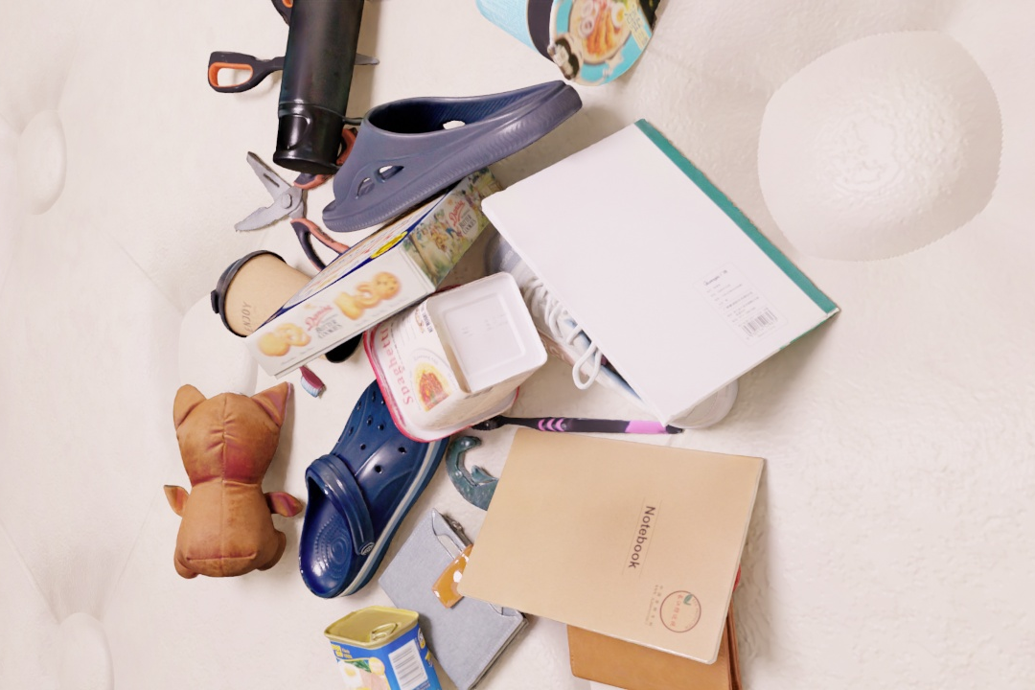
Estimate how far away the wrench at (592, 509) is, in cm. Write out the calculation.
Opposite edges: (486, 512), (745, 546)
Actual size across the line of sight: about 20.7 cm
Apparent size = sqrt((745 - 486)^2 + (546 - 512)^2) = 261 px
Focal length: about 880 px
Depth = focal length * actual size / apparent size = 880 * 20.7 / 261 = 69.8 cm
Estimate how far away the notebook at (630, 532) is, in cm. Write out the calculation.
Opposite edges: (490, 503), (741, 563)
Actual size across the line of sight: about 19.0 cm
Apparent size = sqrt((741 - 490)^2 + (563 - 503)^2) = 258 px
Depth = focal length * actual size / apparent size = 880 * 19.0 / 258 = 64.8 cm
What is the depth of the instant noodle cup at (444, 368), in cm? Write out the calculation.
Opposite edges: (380, 391), (534, 325)
Actual size across the line of sight: about 13.1 cm
Apparent size = sqrt((534 - 380)^2 + (391 - 325)^2) = 168 px
Depth = focal length * actual size / apparent size = 880 * 13.1 / 168 = 68.6 cm
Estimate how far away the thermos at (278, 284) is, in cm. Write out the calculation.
Opposite edges: (224, 271), (346, 359)
Actual size across the line of sight: about 14.9 cm
Apparent size = sqrt((346 - 224)^2 + (359 - 271)^2) = 150 px
Depth = focal length * actual size / apparent size = 880 * 14.9 / 150 = 87.4 cm
